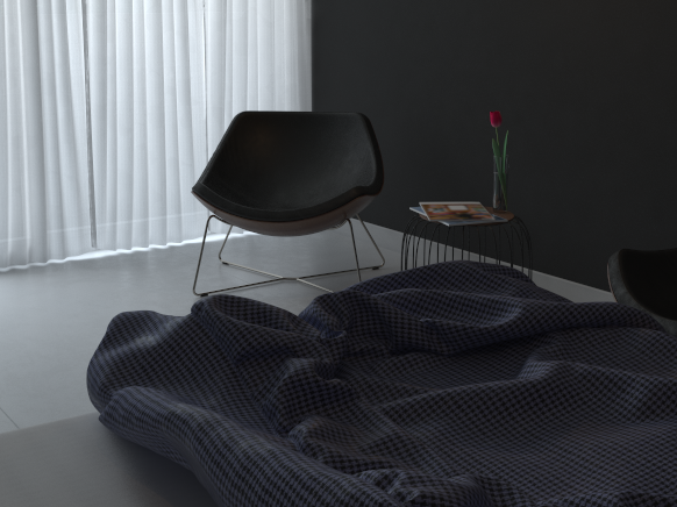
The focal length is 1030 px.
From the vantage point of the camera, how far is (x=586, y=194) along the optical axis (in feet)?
12.8

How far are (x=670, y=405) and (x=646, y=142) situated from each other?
2.19m

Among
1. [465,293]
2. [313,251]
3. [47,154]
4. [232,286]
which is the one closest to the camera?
[465,293]

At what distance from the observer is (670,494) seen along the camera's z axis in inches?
55.7

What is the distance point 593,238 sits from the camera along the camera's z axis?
3.90 meters

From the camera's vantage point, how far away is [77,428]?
5.89 ft

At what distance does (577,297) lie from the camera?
4.00 metres

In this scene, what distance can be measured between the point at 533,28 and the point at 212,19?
1.69 meters

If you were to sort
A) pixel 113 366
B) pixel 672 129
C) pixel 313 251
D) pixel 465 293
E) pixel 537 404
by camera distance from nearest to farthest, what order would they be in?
pixel 537 404 < pixel 113 366 < pixel 465 293 < pixel 672 129 < pixel 313 251

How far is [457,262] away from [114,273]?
107 inches

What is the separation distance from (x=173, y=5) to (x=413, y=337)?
11.1ft

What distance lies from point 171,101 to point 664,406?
363 cm

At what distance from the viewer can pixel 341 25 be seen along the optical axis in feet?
16.5

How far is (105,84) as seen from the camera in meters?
4.60

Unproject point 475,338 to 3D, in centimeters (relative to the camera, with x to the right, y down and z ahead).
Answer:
(24, 15, 181)

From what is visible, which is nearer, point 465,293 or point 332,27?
point 465,293

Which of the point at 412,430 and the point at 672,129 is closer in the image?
the point at 412,430

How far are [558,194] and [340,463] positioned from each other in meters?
2.75

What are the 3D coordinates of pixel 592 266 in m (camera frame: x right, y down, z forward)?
(0.95, 0.05, 3.93)

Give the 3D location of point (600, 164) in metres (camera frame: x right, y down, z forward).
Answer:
(0.96, -0.33, 3.82)

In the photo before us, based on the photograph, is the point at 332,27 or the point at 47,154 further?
the point at 332,27

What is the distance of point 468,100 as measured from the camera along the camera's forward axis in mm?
4348

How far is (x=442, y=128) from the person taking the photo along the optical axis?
4.51 metres
